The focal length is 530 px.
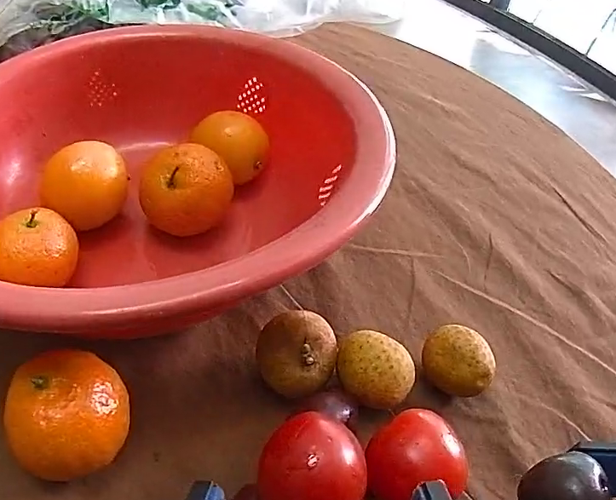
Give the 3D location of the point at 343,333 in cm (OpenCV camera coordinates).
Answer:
(1.4, 3.1, 19.7)

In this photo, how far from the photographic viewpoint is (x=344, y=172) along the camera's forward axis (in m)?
0.191

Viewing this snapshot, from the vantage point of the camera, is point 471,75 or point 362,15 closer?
point 362,15

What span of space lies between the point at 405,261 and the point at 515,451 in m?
0.097

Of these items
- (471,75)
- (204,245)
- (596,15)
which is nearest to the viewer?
(204,245)

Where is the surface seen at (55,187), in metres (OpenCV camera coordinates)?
(-0.100, -0.029, 0.194)

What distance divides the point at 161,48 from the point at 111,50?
0.026 meters

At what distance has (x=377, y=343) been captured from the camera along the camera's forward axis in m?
0.167

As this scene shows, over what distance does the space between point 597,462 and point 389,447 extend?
6.6 centimetres

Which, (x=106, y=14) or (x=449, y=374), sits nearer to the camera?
(x=449, y=374)

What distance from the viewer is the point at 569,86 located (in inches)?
73.19

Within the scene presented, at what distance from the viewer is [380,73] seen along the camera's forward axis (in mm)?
383

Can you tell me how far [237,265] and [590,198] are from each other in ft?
0.895

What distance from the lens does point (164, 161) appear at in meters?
0.204

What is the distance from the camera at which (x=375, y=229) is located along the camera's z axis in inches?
9.68

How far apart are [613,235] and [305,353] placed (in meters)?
0.232

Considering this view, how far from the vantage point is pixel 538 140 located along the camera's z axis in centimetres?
35.5

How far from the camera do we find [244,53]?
0.248 meters

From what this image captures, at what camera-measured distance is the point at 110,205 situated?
0.674 ft

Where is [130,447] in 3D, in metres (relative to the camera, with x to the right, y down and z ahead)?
(-0.057, 0.060, 0.151)

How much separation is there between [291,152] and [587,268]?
0.165m

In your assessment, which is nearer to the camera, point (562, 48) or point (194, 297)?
point (194, 297)

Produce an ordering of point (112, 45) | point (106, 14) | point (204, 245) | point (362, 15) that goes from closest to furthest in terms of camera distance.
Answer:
point (204, 245) < point (112, 45) < point (106, 14) < point (362, 15)
